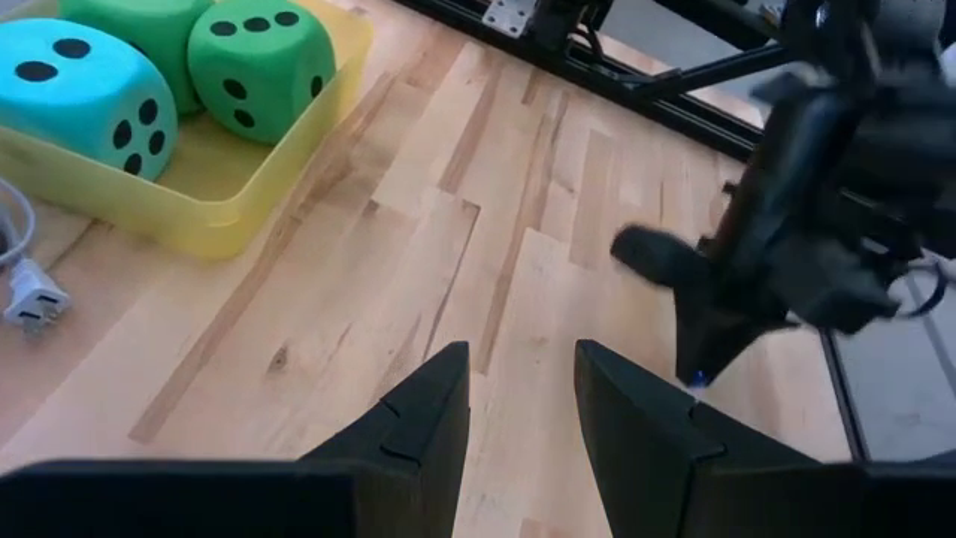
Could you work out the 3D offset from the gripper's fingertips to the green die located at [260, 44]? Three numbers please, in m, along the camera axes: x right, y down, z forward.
[-0.160, -0.174, 0.214]
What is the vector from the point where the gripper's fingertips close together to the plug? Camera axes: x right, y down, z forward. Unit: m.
[-0.243, -0.005, 0.143]
